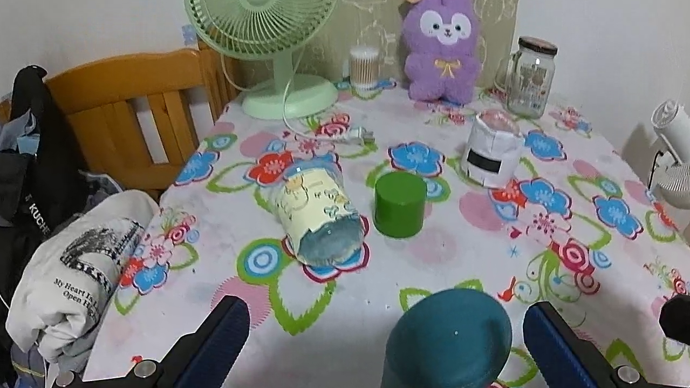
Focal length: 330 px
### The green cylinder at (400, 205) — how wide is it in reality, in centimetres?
approximately 4.8 centimetres

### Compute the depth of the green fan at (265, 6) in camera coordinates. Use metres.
approximately 0.352 metres

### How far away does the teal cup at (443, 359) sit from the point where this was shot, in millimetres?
approximately 129 millimetres

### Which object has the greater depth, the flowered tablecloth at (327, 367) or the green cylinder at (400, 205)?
the green cylinder

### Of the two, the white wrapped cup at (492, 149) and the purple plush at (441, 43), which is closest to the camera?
the white wrapped cup

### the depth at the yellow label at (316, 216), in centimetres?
approximately 26.1 centimetres

